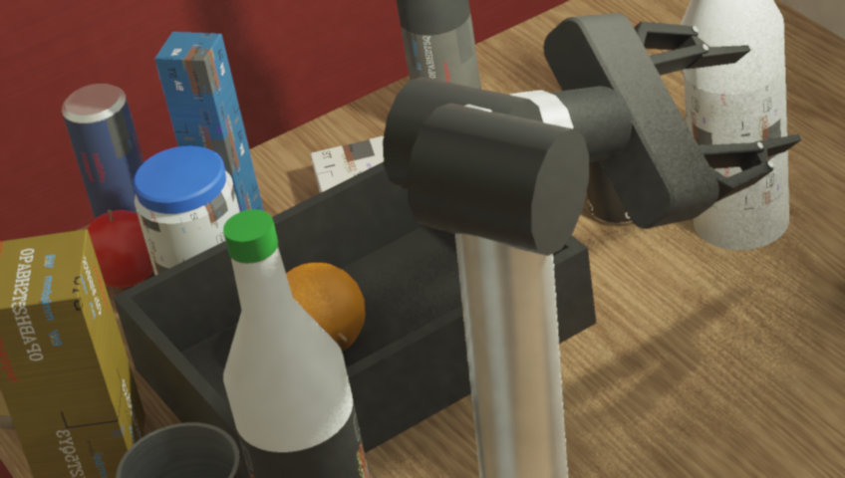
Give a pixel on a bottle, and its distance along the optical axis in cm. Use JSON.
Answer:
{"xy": [285, 369], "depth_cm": 120.4}

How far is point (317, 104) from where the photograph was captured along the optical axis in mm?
2083

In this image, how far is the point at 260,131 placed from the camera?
206.1 cm

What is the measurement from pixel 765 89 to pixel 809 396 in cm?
23.0

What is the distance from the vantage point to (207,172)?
5.024ft

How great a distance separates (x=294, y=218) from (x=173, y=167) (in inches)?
4.01

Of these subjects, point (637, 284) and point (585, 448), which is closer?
point (585, 448)

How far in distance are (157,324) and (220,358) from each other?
0.056 metres

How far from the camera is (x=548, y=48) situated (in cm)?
129.6

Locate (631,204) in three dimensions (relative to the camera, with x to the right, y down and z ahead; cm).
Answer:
(13.4, -2.2, 126.6)

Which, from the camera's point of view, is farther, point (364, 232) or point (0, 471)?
point (0, 471)

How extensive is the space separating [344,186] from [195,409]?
0.236m

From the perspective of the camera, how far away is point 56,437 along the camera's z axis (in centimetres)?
140.8

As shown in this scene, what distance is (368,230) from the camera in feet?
5.246

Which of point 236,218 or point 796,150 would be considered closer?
point 236,218

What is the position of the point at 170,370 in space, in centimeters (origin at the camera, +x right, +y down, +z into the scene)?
(-18.4, 9.6, 144.4)

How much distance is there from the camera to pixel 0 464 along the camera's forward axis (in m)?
2.090

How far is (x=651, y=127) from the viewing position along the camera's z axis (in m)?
1.262
